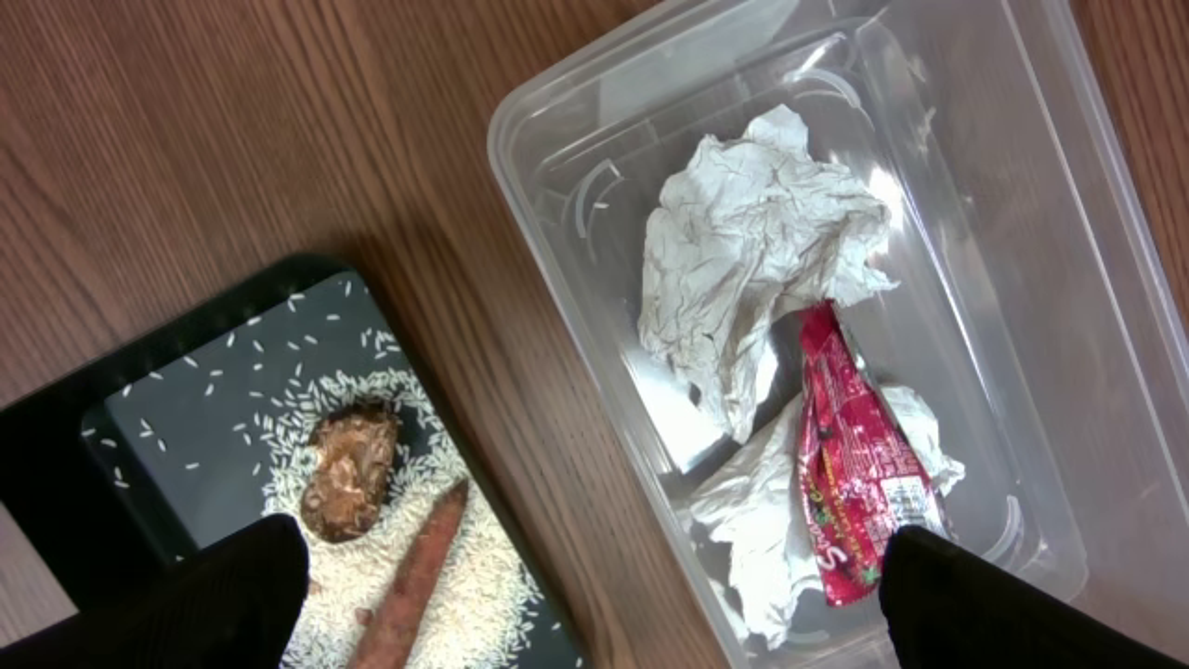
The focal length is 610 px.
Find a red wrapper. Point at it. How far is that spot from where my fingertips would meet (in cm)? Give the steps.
Where the fingertips would meet: at (590, 549), depth ≈ 9.5 cm
Red wrapper: at (861, 472), depth ≈ 27.1 cm
Ahead = object depth − fingertip depth = 27.1 − 9.5 = 17.6 cm
Right of the fingertips ≈ 12.0 cm
Down from the fingertips ≈ 2.8 cm
Straight-line distance = √(ahead² + right² + down²) = √(17.6² + 12.0² + 2.8²) = 21.5 cm
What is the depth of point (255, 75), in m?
0.282
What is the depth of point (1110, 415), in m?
0.247
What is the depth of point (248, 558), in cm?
8.0
